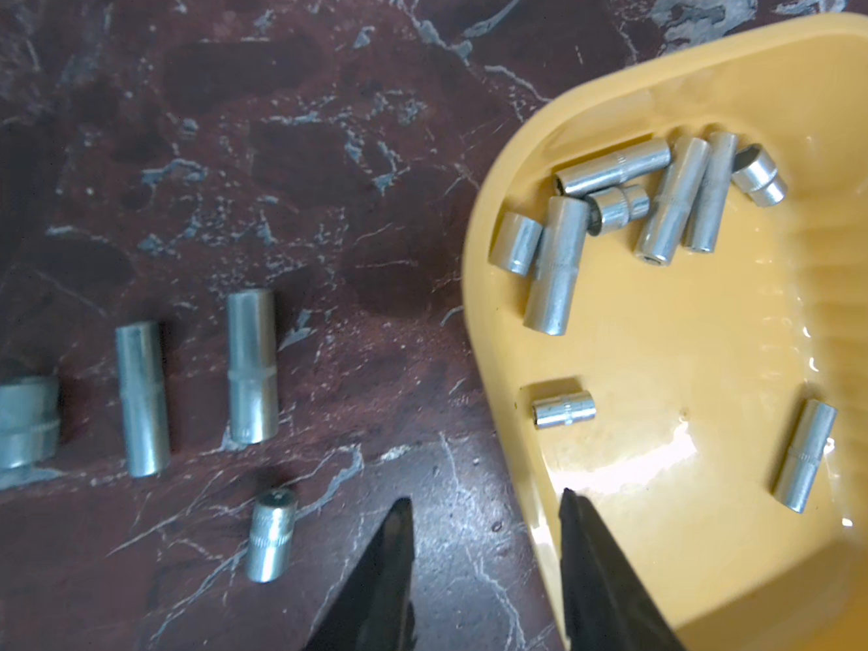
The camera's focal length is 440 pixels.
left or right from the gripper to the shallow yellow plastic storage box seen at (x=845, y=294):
Right
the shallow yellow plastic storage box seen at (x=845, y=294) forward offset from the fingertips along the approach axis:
4 in
